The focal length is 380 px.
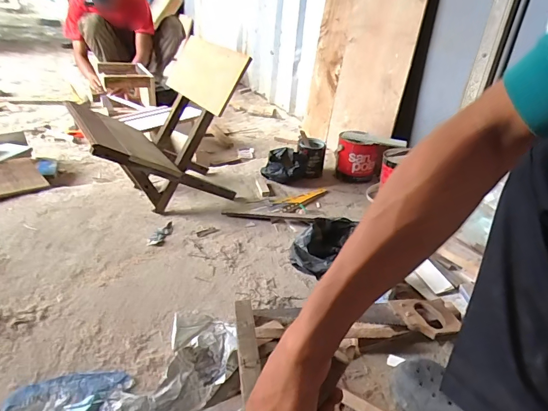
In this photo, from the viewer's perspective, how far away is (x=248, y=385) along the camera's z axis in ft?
1.880

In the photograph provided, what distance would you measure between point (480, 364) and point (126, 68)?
1.930 meters

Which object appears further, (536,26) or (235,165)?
(235,165)

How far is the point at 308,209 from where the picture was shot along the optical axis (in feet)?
3.973

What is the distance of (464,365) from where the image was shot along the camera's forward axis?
21.78 inches

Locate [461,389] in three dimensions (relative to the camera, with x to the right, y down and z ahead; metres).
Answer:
(0.277, 0.272, 0.547)

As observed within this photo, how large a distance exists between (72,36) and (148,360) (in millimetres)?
2022

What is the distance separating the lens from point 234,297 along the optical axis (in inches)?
33.98

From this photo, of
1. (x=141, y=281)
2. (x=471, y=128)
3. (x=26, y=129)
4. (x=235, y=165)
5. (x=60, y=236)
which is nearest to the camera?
(x=471, y=128)

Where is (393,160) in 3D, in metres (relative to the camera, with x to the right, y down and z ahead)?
(0.408, -0.152, 1.272)

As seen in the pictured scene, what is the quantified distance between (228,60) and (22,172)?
725mm

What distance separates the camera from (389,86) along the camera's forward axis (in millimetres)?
1437

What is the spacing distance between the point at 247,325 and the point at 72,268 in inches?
19.49

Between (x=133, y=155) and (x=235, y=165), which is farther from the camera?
(x=235, y=165)

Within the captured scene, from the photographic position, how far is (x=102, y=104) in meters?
2.002

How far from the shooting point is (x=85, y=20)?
1930 mm

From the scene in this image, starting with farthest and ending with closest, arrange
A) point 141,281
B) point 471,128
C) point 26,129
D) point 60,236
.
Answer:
point 26,129
point 60,236
point 141,281
point 471,128

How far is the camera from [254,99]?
2.508 m

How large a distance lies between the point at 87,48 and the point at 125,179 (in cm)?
120.1

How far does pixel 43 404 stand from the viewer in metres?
0.629

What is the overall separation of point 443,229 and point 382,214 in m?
0.060

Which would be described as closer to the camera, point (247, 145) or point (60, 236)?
point (60, 236)

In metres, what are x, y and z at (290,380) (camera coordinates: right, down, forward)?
(0.014, 0.137, 0.301)
